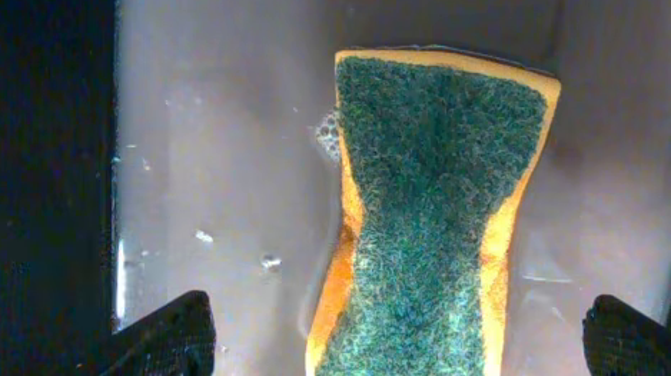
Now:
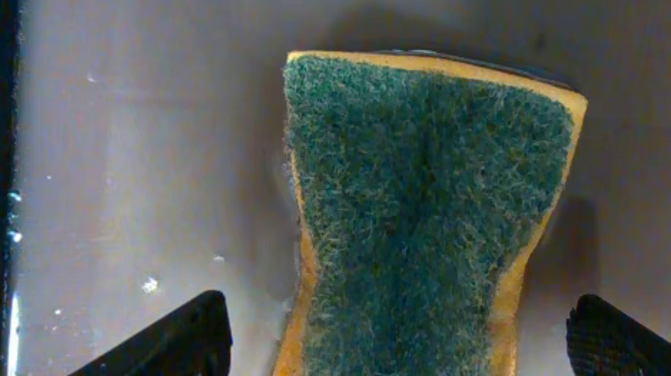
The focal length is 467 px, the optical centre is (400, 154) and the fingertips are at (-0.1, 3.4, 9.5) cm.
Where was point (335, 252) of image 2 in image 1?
[377, 200]
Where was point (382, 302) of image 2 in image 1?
[408, 237]
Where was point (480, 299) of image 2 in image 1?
[473, 233]
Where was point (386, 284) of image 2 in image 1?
[411, 224]
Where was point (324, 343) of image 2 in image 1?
[369, 266]
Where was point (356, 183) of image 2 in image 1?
[390, 150]
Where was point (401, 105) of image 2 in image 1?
[421, 92]
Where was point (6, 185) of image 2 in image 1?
[111, 152]
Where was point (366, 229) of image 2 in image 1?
[398, 183]
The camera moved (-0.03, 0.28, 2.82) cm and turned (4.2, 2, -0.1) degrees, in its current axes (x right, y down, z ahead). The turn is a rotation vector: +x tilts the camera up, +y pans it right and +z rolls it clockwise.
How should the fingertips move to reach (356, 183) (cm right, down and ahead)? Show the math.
Same point in image 1: (390, 150)
Lens distortion: small, but there's too little parallax to triangulate reliably
Estimated depth ≈ 8.3 cm
Right of the camera = (x - centre x) * depth / focal length = (356 - 400) * 8.3 / 467 = -0.8 cm
Down from the camera = (y - centre y) * depth / focal length = (183 - 154) * 8.3 / 467 = 0.5 cm
Offset = (right, down, depth) - fingertips = (-0.8, 0.5, 8.3) - (-0.1, 3.4, 9.5) = (-0.7, -2.9, -1.2) cm
Is that point where the fingertips would close? no
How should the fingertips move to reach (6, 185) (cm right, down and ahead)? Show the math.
Same point in image 1: (111, 152)
Lens distortion: small
Without the rotation = (111, 152) rotated by (-4.2, -2, 0.1) degrees = (87, 186)
Shift in x = 87 - 6 = 81 px
Pixels from centre = 87 - 400 = -313 px
Depth = (focal length * move right - pixels from centre * move ahead) / shift = (467 * (-0.03) - (-313) * 2.82) / 81 = (-14.01 - (-882.66)) / 81 = 868.65 / 81 = 10.7 cm
Right of the camera ≈ -9.2 cm
Down from the camera ≈ 0.7 cm
Offset = (right, down, depth) - fingertips = (-9.2, 0.7, 10.7) - (-0.1, 3.4, 9.5) = (-9.1, -2.7, 1.2) cm
Is that point where the fingertips would close? no
